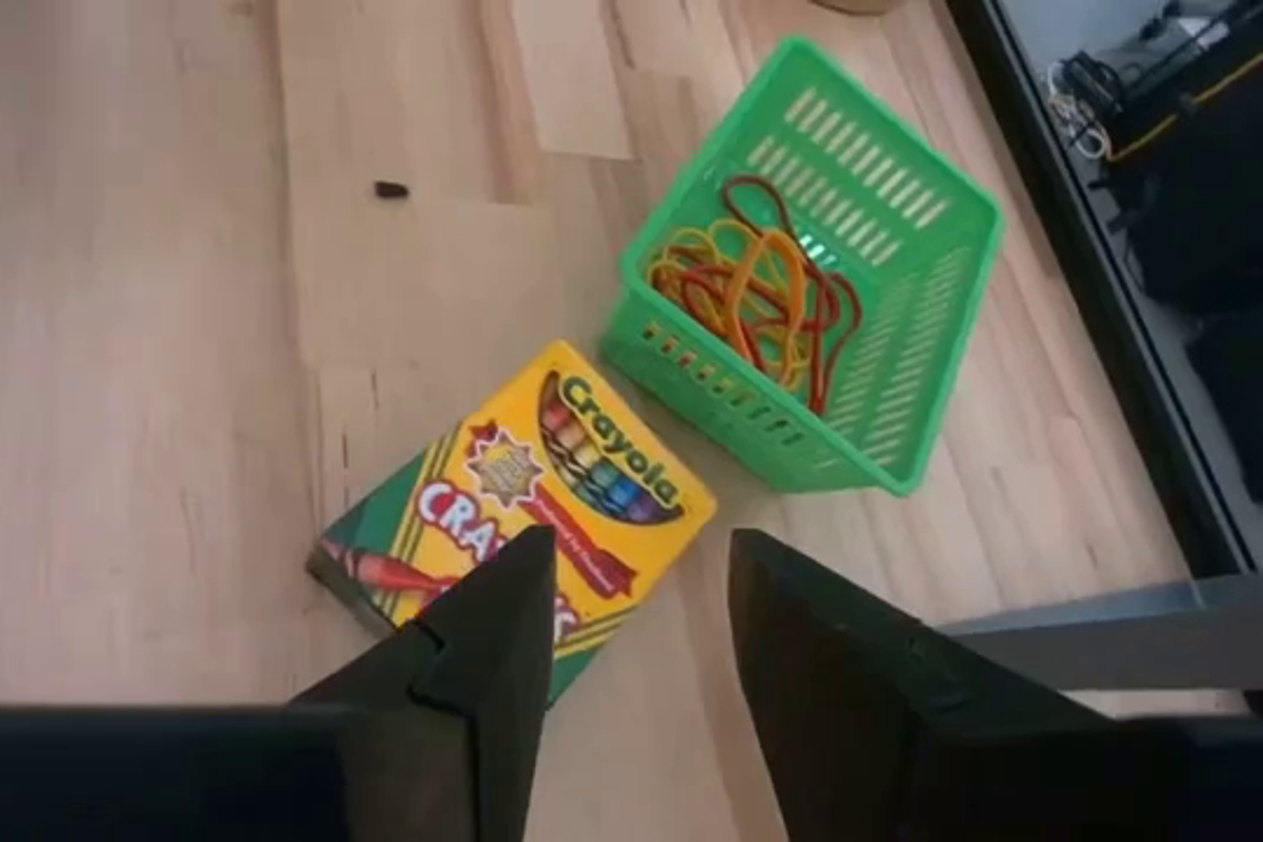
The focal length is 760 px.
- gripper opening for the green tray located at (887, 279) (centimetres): 11.3
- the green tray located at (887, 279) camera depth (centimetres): 33.2
